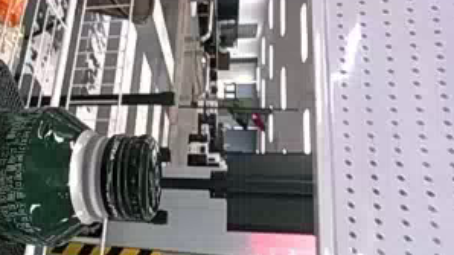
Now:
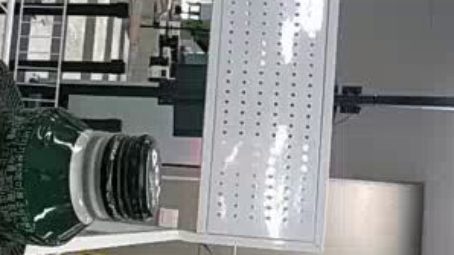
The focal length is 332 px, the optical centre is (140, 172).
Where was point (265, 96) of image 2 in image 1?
[416, 245]
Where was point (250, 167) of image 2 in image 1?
out of view
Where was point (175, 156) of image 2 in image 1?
[226, 247]
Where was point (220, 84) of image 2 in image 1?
[338, 225]
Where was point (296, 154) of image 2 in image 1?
out of view
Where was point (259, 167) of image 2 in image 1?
out of view
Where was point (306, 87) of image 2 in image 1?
out of view
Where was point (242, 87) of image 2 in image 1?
[375, 230]
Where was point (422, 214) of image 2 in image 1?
out of view
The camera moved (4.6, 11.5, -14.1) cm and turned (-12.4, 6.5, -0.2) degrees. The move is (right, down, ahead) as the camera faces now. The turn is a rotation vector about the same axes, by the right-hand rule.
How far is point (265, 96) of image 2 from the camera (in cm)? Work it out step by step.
Match in image 1: (416, 245)
Lens distortion: small
Corrected for the turn = (416, 245) rotated by (12.4, -6.5, 0.2) degrees = (352, 170)
Shift in x = 352 − 265 = 87 px
Pixels from centre = 352 − 140 = 212 px
Depth = (focal length × move right − pixels from centre × move ahead) / shift = (332 × 4.6 − 212 × (-14.1)) / 87 = (1527.2 − (-2989.2)) / 87 = 4516.4 / 87 = 51.9 cm
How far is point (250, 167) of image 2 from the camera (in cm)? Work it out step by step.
Match in image 1: out of view, so can't triangulate
Estimated depth ≈ 50.9 cm
